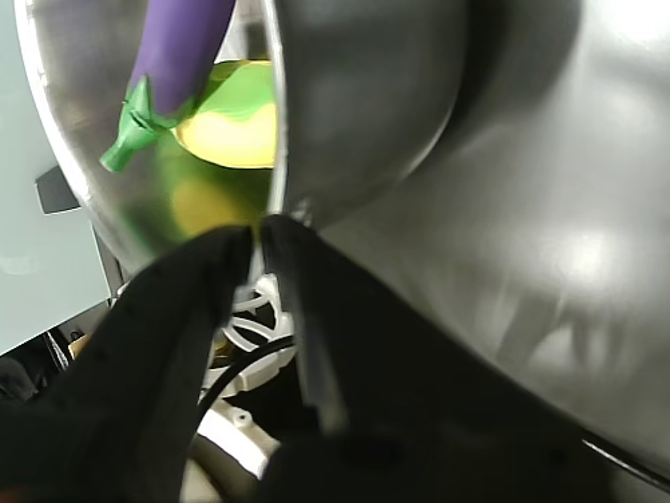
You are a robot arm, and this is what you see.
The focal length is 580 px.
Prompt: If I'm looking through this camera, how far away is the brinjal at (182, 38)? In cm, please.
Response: roughly 22.6 centimetres

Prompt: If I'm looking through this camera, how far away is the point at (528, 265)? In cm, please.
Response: roughly 21.8 centimetres

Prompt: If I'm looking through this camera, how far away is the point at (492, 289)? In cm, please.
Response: roughly 23.6 centimetres

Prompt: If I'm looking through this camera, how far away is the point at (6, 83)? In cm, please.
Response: roughly 42.2 centimetres

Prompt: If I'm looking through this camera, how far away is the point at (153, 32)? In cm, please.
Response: roughly 22.5 centimetres

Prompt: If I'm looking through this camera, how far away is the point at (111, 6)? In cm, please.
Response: roughly 26.3 centimetres

